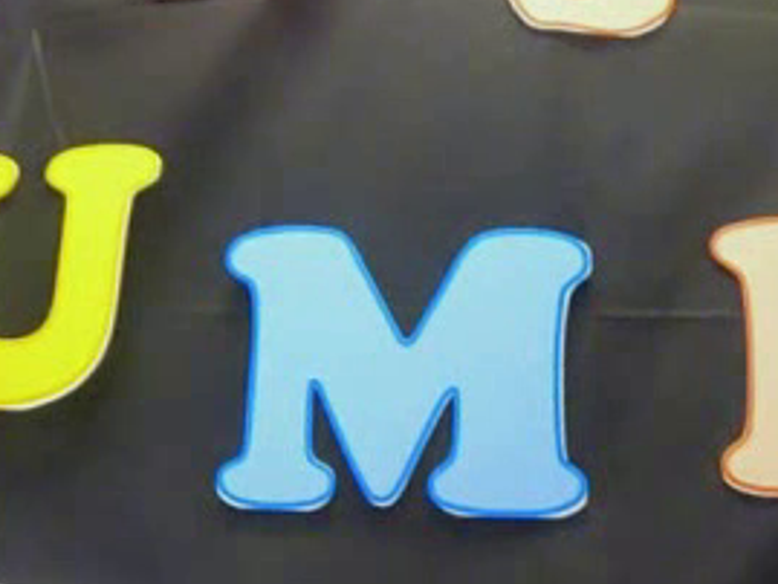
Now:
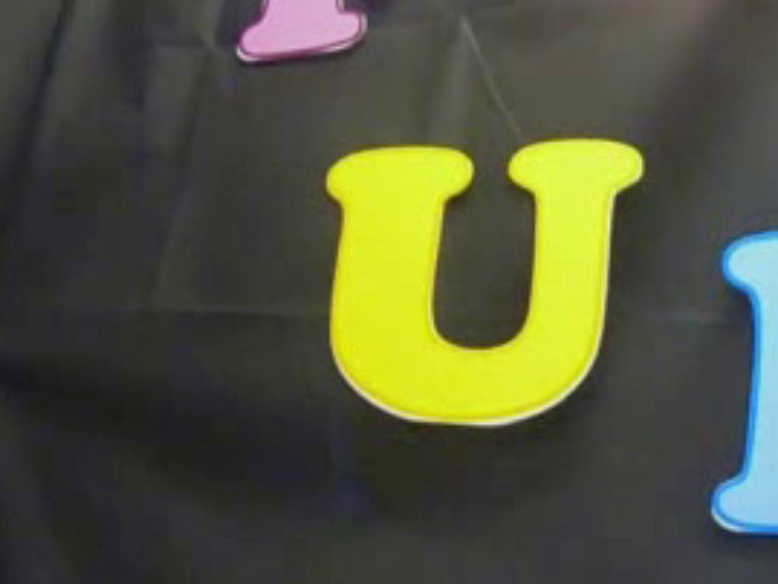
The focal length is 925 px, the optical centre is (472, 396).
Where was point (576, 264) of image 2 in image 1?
[96, 260]
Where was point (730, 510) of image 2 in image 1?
[233, 488]
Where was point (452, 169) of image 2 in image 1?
[0, 173]
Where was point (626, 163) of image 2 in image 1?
[146, 165]
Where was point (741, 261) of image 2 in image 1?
[244, 255]
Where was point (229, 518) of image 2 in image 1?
out of view
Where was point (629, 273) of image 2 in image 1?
[146, 267]
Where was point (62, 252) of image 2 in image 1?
out of view
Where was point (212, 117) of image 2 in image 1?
out of view
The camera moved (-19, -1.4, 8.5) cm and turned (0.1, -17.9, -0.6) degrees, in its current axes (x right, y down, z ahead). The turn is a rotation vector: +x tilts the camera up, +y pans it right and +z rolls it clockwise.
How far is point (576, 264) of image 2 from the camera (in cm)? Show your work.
Same point in image 1: (96, 260)
Lens distortion: too large to triangulate
Estimated depth ≈ 86.0 cm
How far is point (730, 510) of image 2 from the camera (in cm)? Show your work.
Same point in image 1: (233, 488)
Lens distortion: too large to triangulate
Estimated depth ≈ 79.1 cm
